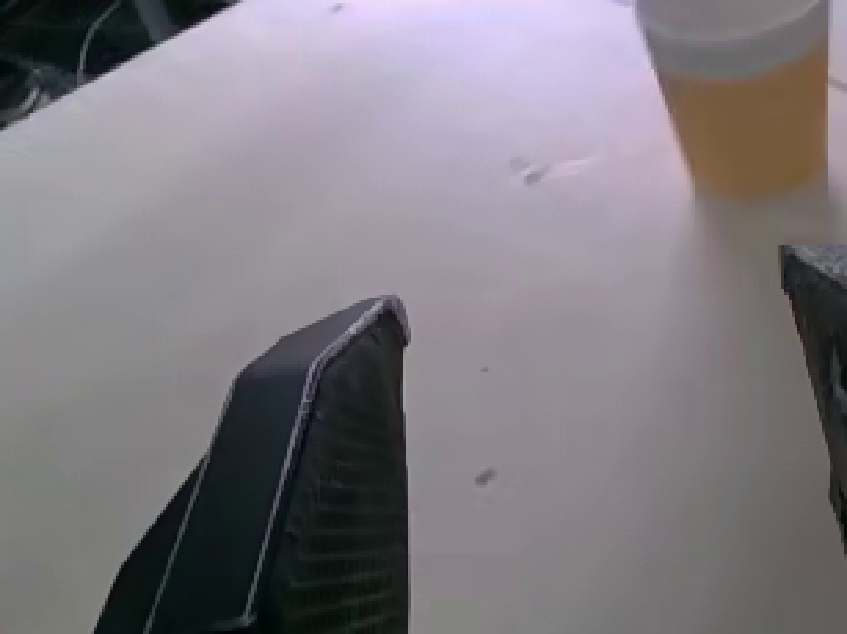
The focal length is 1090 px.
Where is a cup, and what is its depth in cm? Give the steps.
Location: (735, 12)
Edges: (658, 70), (826, 70)
Size in the image = 826 − 658 = 168 px
Physical size ≈ 6.2 cm
Depth = focal length × physical size ÷ size in the image = 1090 × 6.2 ÷ 168 = 40.2 cm
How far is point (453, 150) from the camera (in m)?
0.51
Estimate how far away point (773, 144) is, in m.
0.41
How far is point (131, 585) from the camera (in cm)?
6.6
